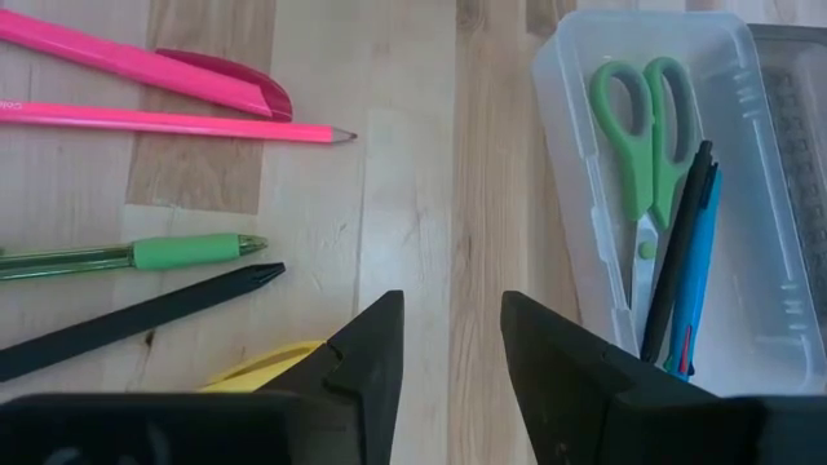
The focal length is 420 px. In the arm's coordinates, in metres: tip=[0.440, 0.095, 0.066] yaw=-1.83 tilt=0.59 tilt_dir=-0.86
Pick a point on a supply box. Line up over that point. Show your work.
Supply box: pixel (742, 78)
Going straight down, the gripper lands at: (375, 299)
Offset right in the picture ≈ 0.207 m
Offset up in the picture ≈ 0.125 m
Picture right, in the arm's axes = (cos(yaw), sin(yaw)) = (cos(-1.83), sin(-1.83)) = (-0.256, -0.967)
Picture up, in the arm's axes = (-sin(yaw), cos(yaw)) = (0.967, -0.256)
Move = offset right · picture right + offset up · picture up = 0.207 · (-0.256, -0.967) + 0.125 · (0.967, -0.256) = (0.068, -0.232) m
Target = tip + move = (0.440, 0.095) + (0.068, -0.232) = (0.508, -0.137) m
Distance to move = √(0.068² + (-0.232)²) = 0.242 m
Lined up to begin with (within 0.02 m)? 0.242 ≥ 0.02, so no
